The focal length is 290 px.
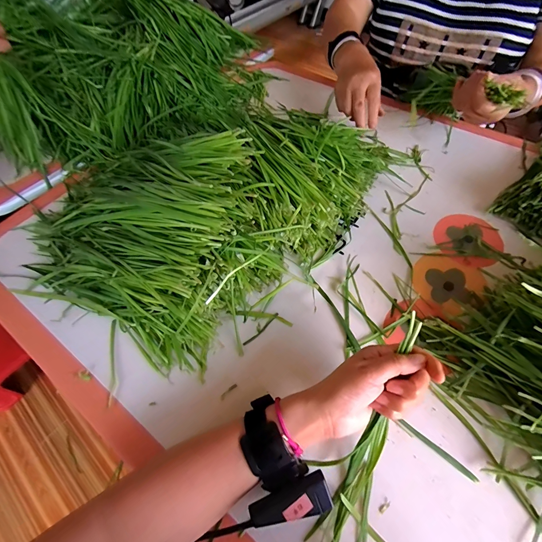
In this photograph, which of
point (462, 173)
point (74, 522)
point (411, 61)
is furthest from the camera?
point (411, 61)

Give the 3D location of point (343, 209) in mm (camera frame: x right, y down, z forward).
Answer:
(111, -94, 440)

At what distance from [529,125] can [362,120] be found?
149.7cm

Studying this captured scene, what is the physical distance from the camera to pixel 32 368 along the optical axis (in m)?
1.065

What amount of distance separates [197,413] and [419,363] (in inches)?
9.16

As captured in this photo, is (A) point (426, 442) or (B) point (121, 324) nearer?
(A) point (426, 442)

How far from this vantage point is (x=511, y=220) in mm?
442

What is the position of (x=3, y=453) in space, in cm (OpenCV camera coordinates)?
(-89.9, 61.6, 96.2)

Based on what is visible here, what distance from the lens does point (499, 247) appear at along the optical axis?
422mm

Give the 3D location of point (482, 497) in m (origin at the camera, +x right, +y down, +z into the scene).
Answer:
(0.200, 0.214, 0.270)

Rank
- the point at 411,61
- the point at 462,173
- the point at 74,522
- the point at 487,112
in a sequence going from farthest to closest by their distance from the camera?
the point at 411,61
the point at 462,173
the point at 487,112
the point at 74,522

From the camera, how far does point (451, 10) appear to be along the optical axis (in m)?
0.575

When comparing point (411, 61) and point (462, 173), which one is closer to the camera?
point (462, 173)

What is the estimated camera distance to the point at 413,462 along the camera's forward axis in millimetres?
286

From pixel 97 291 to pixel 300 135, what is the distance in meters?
0.380

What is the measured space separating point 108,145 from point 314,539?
0.643 m

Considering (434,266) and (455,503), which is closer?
(455,503)

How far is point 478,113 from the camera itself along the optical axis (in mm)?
464

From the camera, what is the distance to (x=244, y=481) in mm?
247

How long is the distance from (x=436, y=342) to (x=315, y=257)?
0.184 meters

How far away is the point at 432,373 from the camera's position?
24.6 cm

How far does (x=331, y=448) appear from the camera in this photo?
0.296 metres

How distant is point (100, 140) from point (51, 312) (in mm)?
320
